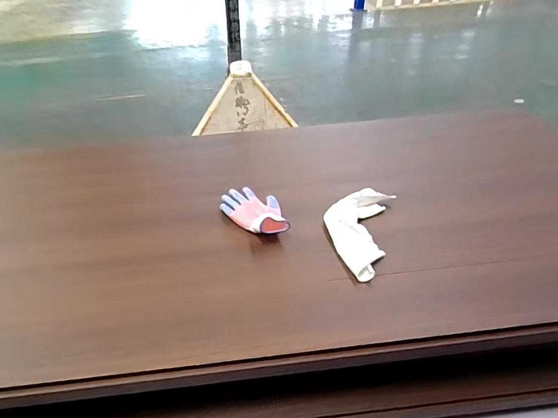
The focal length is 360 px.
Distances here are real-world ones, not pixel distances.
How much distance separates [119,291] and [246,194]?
54.9 cm

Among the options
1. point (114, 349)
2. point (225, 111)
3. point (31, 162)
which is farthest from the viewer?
point (225, 111)

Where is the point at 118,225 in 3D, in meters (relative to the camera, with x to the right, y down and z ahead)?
(-0.516, 0.054, 1.137)

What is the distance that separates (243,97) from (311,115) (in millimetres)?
846

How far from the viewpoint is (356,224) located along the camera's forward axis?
0.752 meters

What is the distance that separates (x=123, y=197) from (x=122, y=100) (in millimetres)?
1592

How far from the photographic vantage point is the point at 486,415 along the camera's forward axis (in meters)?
0.733

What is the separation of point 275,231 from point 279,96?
1868 millimetres

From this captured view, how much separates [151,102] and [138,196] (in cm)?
148.0

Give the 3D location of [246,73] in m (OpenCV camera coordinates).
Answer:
(-0.129, -0.531, 1.413)

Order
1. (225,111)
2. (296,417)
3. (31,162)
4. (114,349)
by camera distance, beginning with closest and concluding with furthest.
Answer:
(296,417), (114,349), (31,162), (225,111)

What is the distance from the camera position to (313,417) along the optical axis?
0.707 metres

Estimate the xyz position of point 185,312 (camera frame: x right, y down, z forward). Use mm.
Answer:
(-301, 329, 1144)

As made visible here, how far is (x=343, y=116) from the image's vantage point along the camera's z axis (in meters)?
2.218

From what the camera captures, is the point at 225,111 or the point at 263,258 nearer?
the point at 263,258

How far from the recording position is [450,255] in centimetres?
114.6

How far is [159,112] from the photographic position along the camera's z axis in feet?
7.557

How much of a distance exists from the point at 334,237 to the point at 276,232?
4.60 inches

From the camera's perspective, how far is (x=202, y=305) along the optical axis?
1.168 meters

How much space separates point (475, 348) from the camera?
0.794 meters

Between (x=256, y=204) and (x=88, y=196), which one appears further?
(x=88, y=196)

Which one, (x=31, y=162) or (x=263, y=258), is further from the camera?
(x=31, y=162)

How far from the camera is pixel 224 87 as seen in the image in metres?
1.429
